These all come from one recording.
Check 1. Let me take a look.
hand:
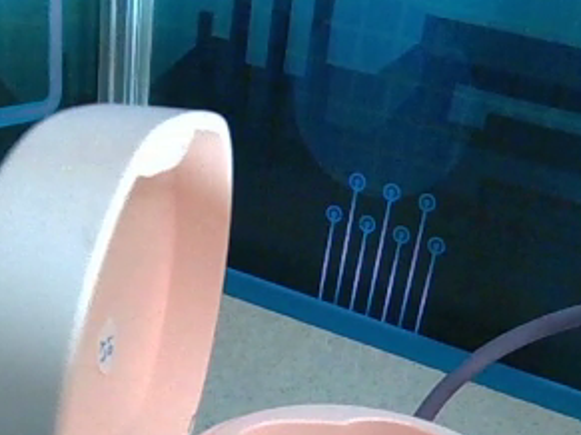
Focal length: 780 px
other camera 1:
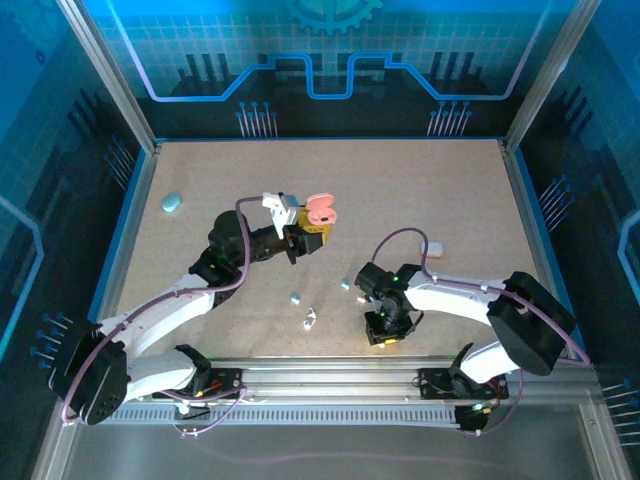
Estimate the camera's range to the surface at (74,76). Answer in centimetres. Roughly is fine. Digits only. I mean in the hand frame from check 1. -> 81
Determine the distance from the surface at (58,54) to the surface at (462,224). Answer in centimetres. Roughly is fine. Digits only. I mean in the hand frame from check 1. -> 42
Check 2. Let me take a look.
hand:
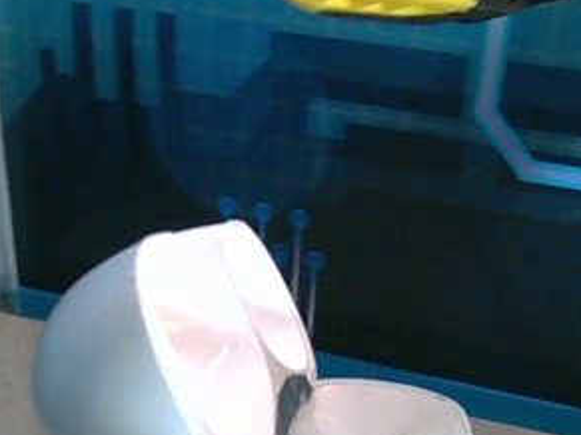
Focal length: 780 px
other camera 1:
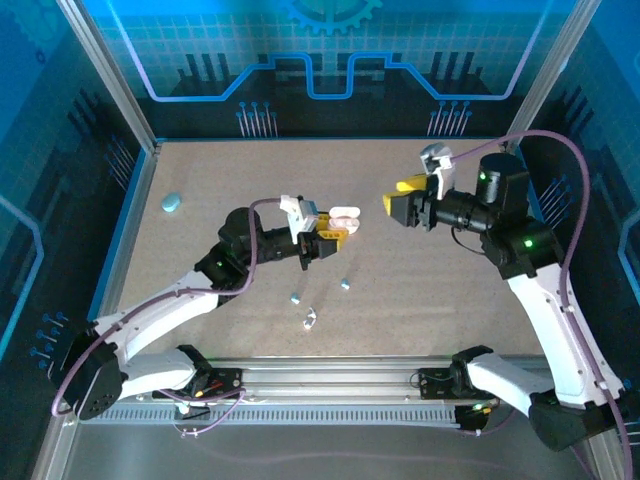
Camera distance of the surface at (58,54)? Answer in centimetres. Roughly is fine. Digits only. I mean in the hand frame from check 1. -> 78
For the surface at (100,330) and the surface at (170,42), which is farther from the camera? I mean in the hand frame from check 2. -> surface at (170,42)
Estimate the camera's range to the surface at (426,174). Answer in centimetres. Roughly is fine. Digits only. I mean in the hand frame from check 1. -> 73
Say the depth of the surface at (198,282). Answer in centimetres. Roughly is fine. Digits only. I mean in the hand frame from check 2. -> 7
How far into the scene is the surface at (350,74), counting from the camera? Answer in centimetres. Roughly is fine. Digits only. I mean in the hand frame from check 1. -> 74
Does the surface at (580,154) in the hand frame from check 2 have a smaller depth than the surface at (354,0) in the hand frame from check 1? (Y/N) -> Y
